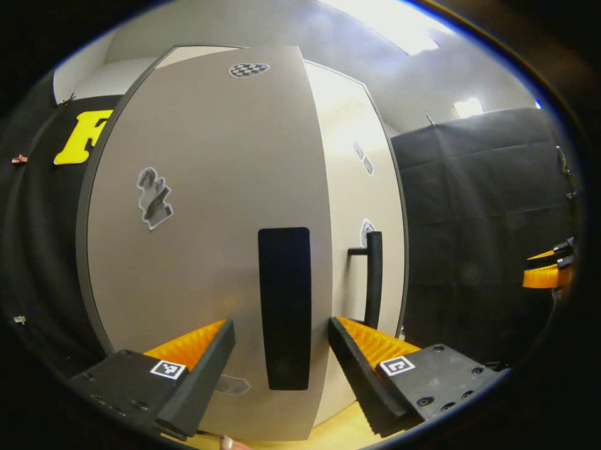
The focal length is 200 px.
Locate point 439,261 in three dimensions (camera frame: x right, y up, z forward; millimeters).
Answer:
(823, -233, 947)

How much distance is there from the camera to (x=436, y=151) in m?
1.008

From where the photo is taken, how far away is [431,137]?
102.8 centimetres

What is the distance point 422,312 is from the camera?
929 mm

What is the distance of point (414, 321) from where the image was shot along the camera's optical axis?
0.941 metres

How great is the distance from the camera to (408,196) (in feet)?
3.826

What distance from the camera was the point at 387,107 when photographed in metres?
2.019

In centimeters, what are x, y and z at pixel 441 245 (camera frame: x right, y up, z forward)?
(83.4, -12.8, 95.7)

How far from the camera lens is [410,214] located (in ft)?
3.759

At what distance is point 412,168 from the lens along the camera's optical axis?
1.143 meters

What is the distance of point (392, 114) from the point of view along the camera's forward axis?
2.148 metres
